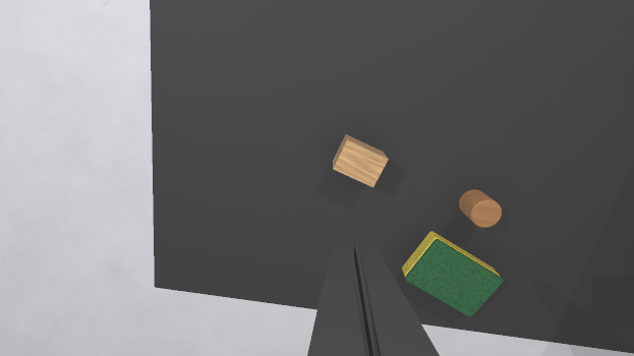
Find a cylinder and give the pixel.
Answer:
(480, 209)

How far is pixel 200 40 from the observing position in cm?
32.1

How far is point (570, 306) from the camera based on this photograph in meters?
0.38

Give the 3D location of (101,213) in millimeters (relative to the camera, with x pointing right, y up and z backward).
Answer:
(-249, -41, -378)

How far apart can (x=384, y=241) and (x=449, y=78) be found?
183 mm

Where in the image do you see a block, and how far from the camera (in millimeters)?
(359, 161), 309 millimeters

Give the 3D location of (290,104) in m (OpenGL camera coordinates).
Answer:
(-0.027, 0.075, -0.334)

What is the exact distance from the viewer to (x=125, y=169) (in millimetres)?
362

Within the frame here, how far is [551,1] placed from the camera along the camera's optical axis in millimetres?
299

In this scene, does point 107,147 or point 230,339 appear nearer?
point 107,147

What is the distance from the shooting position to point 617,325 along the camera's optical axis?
1.270ft

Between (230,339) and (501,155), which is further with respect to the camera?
(230,339)

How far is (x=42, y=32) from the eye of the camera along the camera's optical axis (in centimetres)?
32.7

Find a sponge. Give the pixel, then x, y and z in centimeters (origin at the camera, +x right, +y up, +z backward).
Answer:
(451, 275), at (14.3, -10.3, -35.0)

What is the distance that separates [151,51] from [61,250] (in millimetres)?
265

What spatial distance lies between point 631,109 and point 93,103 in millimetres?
540

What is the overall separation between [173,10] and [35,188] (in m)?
0.26

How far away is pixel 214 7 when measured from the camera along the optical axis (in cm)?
31.3

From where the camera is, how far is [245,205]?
0.37 m
